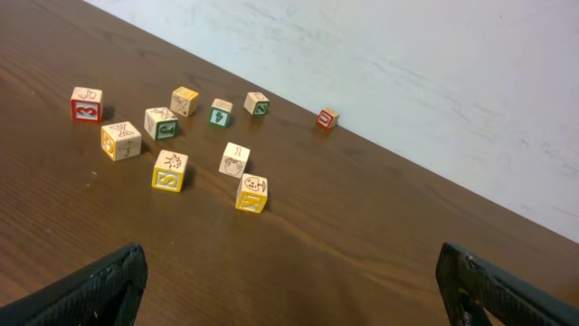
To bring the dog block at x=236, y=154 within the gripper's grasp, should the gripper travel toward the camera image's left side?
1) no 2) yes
2) yes
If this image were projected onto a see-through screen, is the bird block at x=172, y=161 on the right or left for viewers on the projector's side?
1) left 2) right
1) left
